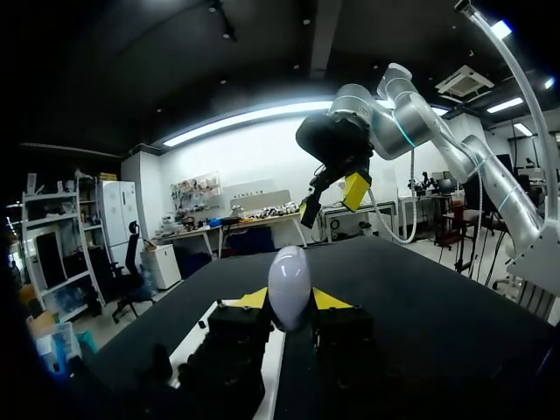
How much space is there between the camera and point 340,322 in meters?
0.071

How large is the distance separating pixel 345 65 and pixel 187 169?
354.6 centimetres

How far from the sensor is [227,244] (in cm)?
284.4

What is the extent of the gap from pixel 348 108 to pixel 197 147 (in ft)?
12.159

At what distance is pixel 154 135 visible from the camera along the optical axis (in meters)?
2.648

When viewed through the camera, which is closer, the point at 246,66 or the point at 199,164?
the point at 246,66

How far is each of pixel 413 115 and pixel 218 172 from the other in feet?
10.987

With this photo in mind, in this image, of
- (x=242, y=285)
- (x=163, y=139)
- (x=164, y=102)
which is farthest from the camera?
(x=163, y=139)

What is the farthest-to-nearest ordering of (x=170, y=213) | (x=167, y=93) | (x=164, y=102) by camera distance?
1. (x=170, y=213)
2. (x=164, y=102)
3. (x=167, y=93)

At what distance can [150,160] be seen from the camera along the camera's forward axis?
2862mm

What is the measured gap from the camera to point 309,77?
7.924ft

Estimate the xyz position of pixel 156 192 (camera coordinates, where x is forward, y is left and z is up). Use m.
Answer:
(3.016, 2.814, 0.564)

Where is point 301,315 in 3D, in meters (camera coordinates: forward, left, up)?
(0.097, -0.005, -0.055)

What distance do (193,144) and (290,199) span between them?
2312 millimetres

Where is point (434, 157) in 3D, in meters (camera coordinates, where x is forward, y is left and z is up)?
(2.876, -2.974, 1.312)

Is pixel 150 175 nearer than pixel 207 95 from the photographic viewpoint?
No

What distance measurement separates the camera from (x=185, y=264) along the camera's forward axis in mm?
2604

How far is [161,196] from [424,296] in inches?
167.42

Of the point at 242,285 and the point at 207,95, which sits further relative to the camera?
the point at 207,95

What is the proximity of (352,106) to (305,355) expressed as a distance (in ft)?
1.356

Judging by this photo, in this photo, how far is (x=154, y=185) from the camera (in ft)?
9.780

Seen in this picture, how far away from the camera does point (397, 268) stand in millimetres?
373

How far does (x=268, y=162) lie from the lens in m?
3.093
